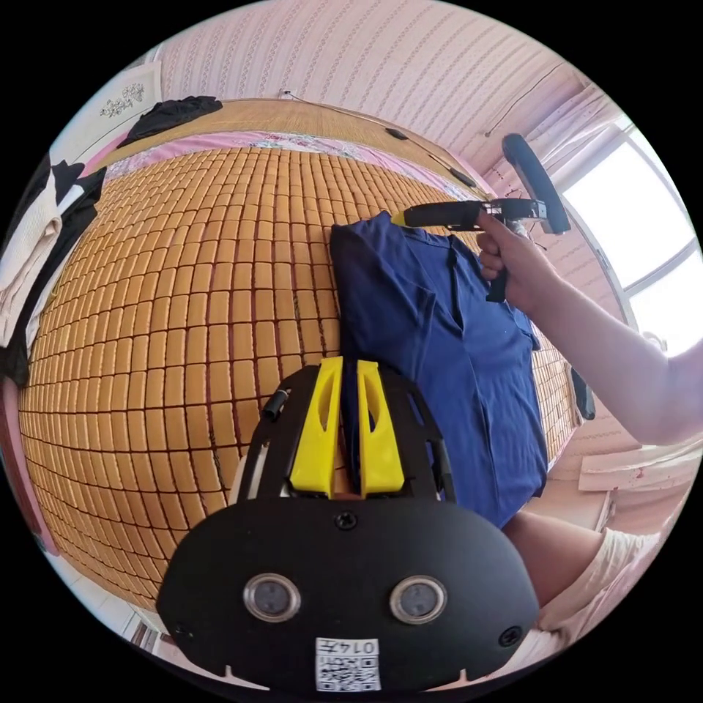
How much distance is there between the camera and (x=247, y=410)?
7.60 inches

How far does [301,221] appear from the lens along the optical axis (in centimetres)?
28.9

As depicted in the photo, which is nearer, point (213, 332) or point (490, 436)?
point (213, 332)

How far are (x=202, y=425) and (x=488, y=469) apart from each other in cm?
41.1

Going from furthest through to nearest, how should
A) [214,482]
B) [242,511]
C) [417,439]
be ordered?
[214,482] → [417,439] → [242,511]

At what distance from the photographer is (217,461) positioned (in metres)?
0.166

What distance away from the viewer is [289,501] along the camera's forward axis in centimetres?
4.9

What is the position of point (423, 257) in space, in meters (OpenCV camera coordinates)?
(0.135, -0.196, 0.363)

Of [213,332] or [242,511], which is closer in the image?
[242,511]

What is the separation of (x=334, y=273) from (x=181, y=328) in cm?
21.2

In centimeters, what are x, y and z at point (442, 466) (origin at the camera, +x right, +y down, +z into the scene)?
(3.3, 4.0, 6.6)

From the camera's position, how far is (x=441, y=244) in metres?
0.396

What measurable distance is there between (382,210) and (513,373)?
45.1cm

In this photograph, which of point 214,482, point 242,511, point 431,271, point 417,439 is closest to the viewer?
point 242,511

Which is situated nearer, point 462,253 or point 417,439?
point 417,439

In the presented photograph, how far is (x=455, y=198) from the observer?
0.587 metres

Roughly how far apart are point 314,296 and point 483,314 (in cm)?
34.9

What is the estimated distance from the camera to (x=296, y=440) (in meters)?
0.073

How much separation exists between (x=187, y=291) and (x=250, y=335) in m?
0.107

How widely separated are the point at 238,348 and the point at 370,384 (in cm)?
17.1

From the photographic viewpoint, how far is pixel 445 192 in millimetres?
571

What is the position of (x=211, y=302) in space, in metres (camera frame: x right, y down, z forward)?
(-0.170, -0.066, 0.206)

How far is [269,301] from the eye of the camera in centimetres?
23.5
